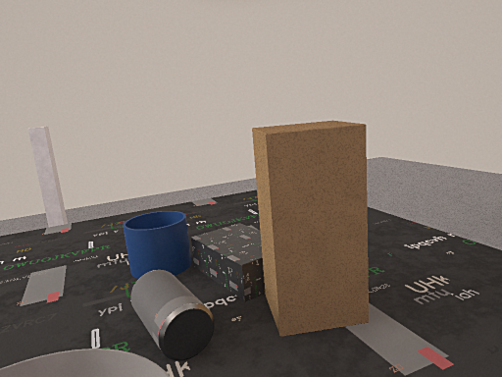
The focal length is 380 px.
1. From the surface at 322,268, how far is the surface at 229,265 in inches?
6.4
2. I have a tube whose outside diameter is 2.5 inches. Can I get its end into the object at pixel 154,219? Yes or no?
yes
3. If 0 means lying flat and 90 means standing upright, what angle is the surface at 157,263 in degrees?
89
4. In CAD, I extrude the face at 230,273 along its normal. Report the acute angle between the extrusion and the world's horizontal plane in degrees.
0
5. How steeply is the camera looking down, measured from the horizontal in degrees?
13
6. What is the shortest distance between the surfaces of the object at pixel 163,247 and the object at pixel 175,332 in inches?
4.0
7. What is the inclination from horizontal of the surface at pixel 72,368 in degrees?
74
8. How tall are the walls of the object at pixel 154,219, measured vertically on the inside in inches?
3.2
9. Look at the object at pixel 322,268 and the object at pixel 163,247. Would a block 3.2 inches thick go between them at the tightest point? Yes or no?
yes
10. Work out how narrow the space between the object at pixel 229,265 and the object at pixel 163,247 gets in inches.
0.4
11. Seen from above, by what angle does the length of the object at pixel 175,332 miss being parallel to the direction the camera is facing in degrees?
31
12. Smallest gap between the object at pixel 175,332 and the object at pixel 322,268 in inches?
3.0
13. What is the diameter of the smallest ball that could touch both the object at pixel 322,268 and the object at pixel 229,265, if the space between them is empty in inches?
0.2
